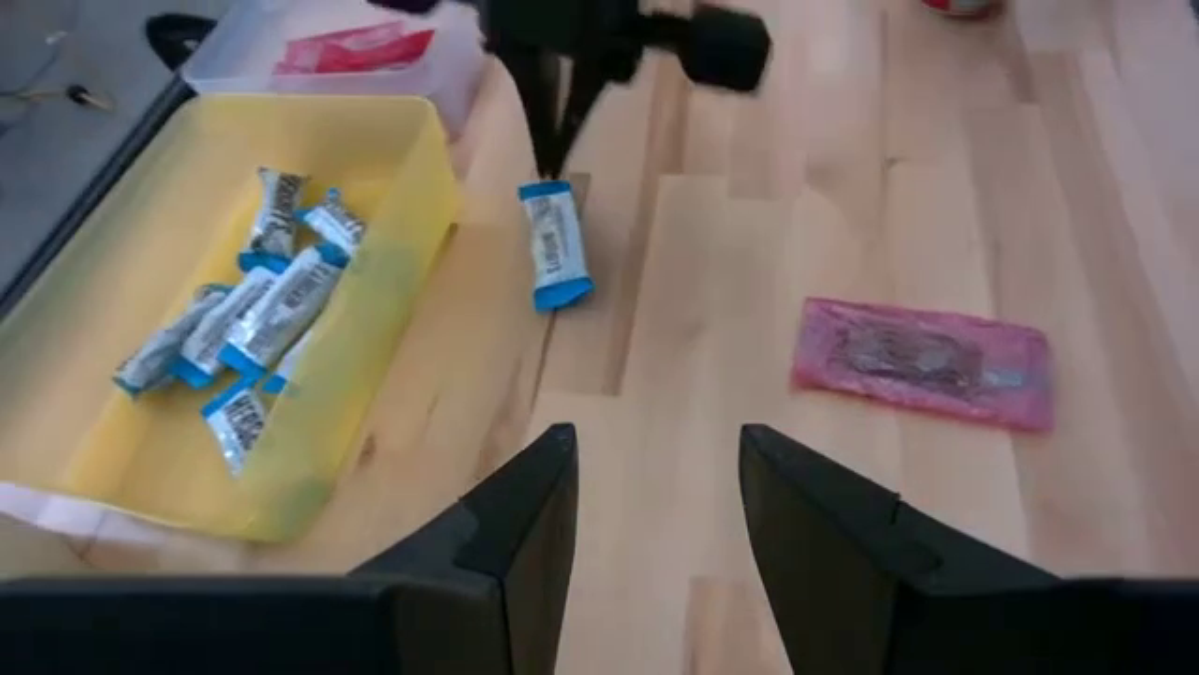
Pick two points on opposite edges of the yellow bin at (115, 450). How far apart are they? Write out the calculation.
Real size ~ 25.7 cm
Edge pixels: (123, 508), (304, 96)
Apparent size = sqrt((304 - 123)**2 + (508 - 96)**2) = 450 px
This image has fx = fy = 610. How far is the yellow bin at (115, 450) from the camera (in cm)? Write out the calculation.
Distance = focal length * real size / apparent size = 610 * 25.7 / 450 = 34.8 cm
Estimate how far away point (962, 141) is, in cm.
35.4
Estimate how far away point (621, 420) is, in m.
0.299
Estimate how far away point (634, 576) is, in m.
0.261
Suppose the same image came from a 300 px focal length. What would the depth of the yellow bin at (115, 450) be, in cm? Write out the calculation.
Distance = focal length * real size / apparent size = 300 * 25.7 / 450 = 17.1 cm
